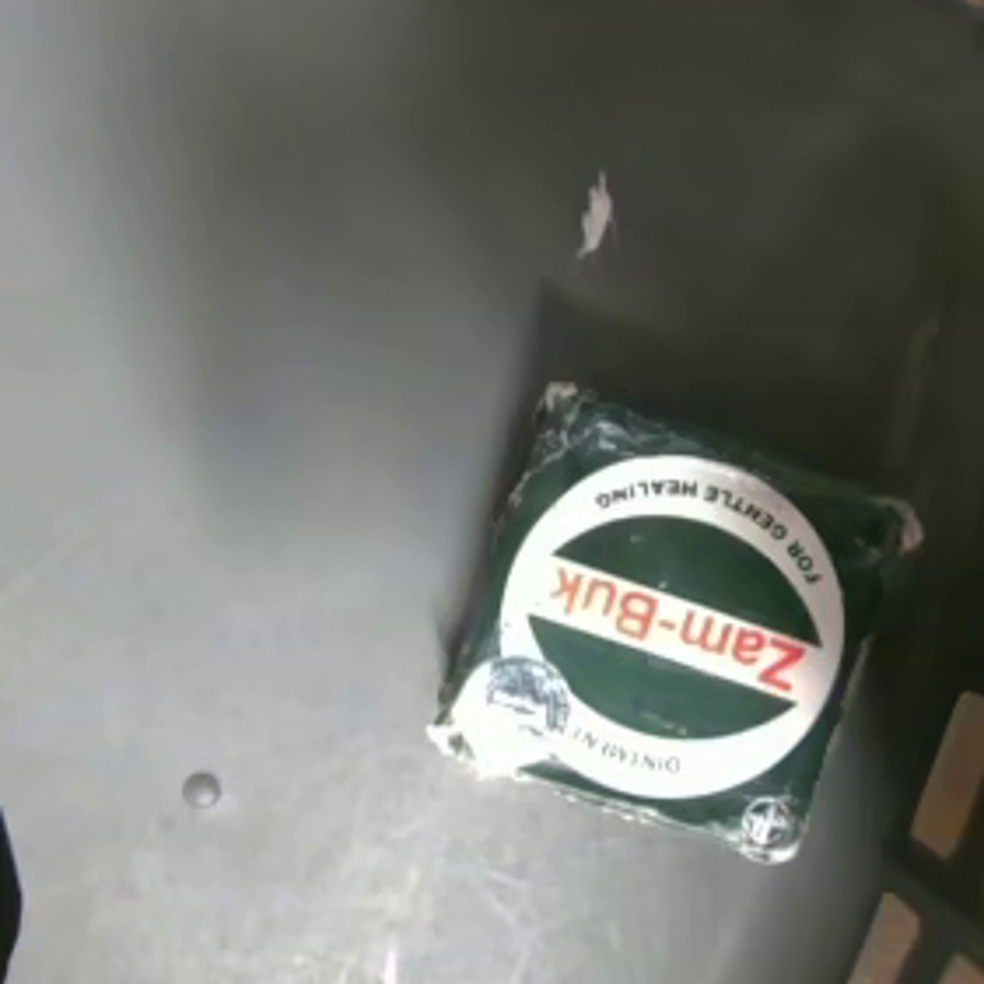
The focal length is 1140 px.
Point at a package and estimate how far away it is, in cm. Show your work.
Pixel: (681, 586)
Opposite edges: (609, 808), (738, 445)
Apparent size = √((738 - 609)² + (808 - 445)²) = 385 px
Physical size ≈ 6.2 cm
Depth = focal length × physical size / apparent size = 1140 × 6.2 / 385 = 18.4 cm
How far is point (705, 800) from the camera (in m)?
0.183
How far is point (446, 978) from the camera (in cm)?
20.4
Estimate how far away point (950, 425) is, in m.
0.208
